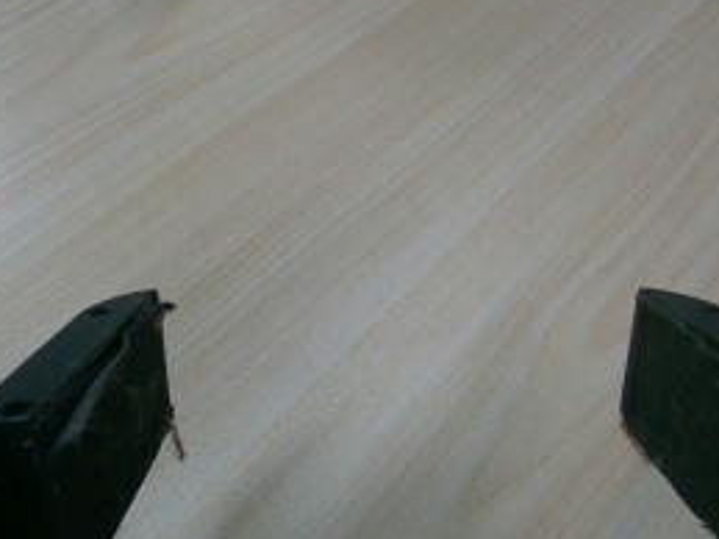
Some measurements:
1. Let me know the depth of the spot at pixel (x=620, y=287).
15.9cm
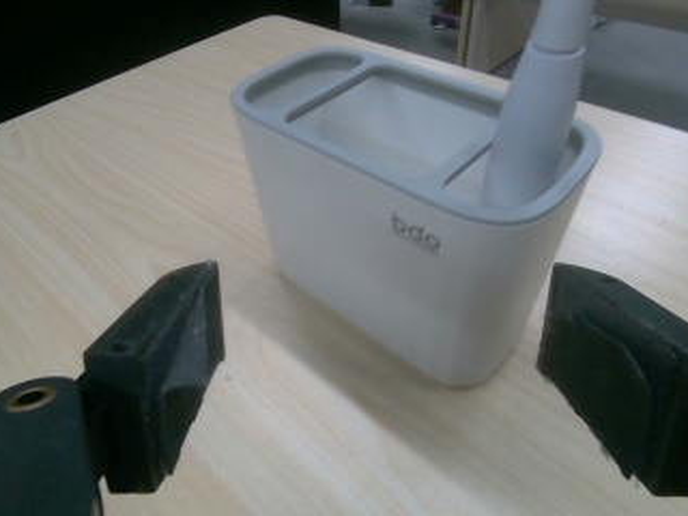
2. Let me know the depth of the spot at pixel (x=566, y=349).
9.1cm
